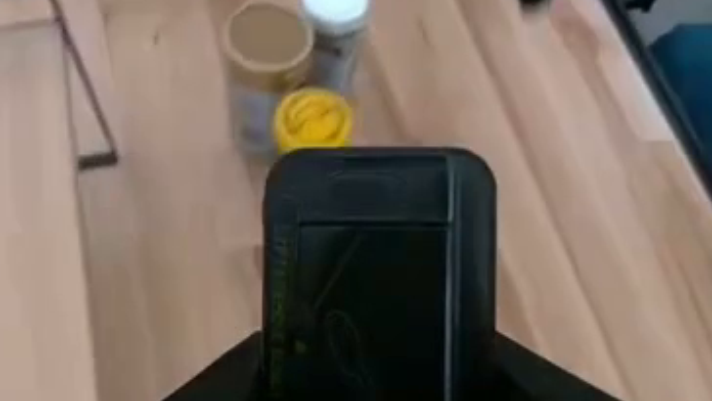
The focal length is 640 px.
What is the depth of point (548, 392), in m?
0.080
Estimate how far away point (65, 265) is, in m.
0.292
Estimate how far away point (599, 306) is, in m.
0.467
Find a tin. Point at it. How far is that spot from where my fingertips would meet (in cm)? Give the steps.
Where the fingertips would meet: pixel (376, 358), depth ≈ 11.0 cm
Tin: pixel (268, 45), depth ≈ 40.4 cm
Forward = object depth - fingertip depth = 40.4 - 11.0 = 29.4 cm
Right of the fingertips ≈ -4.1 cm
Down from the fingertips ≈ -14.7 cm
Total distance = √(forward² + right² + down²) = √(29.4² + (-4.1)² + (-14.7)²) = 33.1 cm
